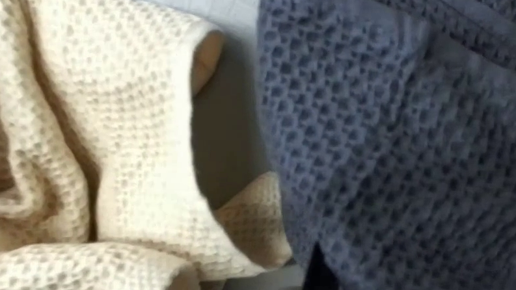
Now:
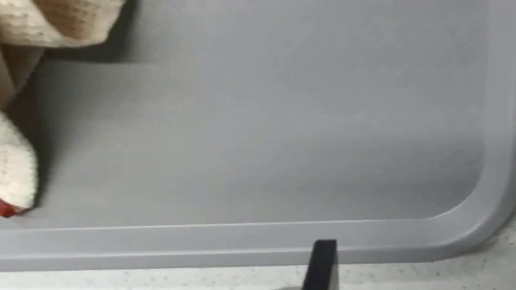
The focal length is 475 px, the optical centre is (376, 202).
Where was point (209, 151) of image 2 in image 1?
out of view
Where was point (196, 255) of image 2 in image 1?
out of view
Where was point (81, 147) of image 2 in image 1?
out of view
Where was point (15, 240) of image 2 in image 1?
out of view
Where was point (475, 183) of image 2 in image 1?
out of view
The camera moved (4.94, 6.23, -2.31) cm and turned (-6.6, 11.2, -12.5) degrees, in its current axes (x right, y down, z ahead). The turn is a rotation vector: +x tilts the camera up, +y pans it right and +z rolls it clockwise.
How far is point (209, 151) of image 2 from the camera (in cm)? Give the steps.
In image 1: out of view, so can't triangulate
Estimated depth ≈ 26.3 cm
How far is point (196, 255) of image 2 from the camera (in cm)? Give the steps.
In image 1: out of view, so can't triangulate
Estimated depth ≈ 28.0 cm
